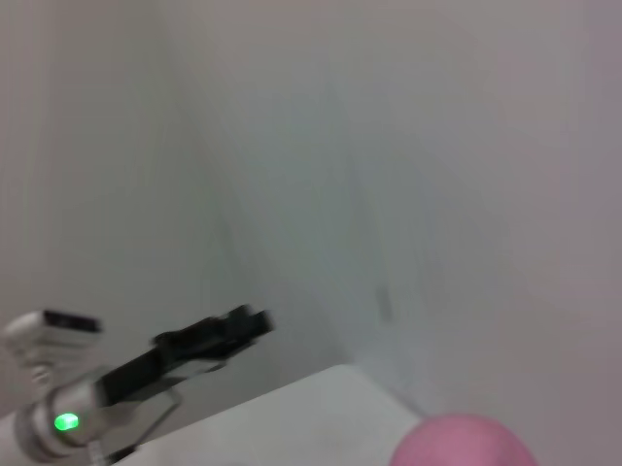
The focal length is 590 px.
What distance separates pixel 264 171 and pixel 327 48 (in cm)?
32.3

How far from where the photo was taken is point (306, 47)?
626 millimetres

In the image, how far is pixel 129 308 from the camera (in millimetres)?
1135

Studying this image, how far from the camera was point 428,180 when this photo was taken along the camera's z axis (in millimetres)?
494

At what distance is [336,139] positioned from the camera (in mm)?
628

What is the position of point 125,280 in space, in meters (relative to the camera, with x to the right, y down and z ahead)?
(-0.364, 0.087, 1.123)

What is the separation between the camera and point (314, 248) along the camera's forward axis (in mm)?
800

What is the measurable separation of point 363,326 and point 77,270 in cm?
62.1

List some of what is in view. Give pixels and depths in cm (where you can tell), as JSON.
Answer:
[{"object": "green light", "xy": [67, 423]}, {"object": "peach", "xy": [466, 442]}, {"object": "white bench", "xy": [292, 423], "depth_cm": 77.5}]

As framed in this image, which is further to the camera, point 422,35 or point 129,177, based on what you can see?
point 129,177

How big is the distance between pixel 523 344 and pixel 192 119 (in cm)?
80.9

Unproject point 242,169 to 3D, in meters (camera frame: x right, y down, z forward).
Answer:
(-0.125, -0.108, 0.975)

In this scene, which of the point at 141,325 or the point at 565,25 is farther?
the point at 141,325

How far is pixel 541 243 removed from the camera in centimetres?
39.7

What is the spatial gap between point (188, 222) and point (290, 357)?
32.4cm

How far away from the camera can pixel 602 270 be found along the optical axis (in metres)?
0.357

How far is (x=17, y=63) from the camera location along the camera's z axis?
100.9cm

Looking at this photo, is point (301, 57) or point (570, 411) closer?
point (570, 411)
